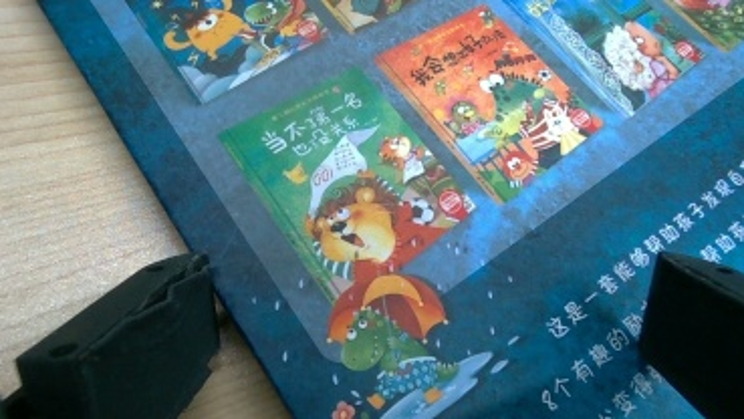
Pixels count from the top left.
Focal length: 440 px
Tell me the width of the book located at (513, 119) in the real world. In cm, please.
The book located at (513, 119): about 4.6 centimetres.
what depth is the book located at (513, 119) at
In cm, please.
Approximately 10.4 centimetres.
